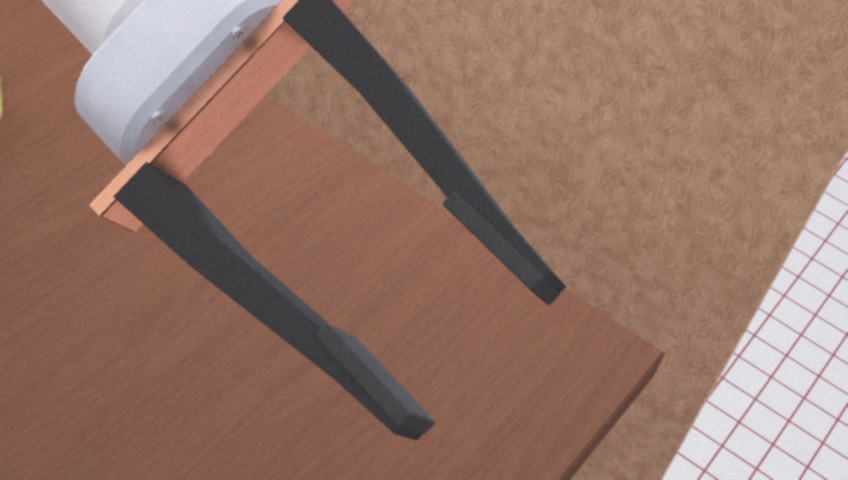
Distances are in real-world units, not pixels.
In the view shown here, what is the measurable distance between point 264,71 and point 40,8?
65.1cm

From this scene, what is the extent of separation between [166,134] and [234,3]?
0.144ft

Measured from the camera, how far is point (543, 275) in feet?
1.168

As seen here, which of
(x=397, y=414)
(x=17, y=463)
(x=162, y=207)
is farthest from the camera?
(x=17, y=463)

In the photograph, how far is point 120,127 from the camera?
0.395 m

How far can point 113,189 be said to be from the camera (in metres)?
0.401

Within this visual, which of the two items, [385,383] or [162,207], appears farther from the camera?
[162,207]

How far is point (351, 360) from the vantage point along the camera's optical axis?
0.365m

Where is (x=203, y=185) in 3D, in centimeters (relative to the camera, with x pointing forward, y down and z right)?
(90.8, -3.7, -14.9)

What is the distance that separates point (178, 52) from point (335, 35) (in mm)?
46

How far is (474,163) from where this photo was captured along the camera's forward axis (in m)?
1.309

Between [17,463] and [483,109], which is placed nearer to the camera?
[17,463]

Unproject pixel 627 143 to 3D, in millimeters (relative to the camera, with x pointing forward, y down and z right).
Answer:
(1182, -85, 179)

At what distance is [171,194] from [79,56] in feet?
2.029

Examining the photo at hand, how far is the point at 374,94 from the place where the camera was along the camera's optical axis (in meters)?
0.381

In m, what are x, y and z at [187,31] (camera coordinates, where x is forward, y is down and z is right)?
(0.393, -0.061, -0.069)

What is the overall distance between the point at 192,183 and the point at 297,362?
16.2cm

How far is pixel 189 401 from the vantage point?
787 millimetres

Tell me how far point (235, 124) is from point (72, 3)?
0.062 meters

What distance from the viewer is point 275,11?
15.67 inches

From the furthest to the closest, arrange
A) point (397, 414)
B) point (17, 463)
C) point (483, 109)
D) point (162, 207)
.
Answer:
point (483, 109) → point (17, 463) → point (162, 207) → point (397, 414)

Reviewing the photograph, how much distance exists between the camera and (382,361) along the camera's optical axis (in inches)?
32.83

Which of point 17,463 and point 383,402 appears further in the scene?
point 17,463
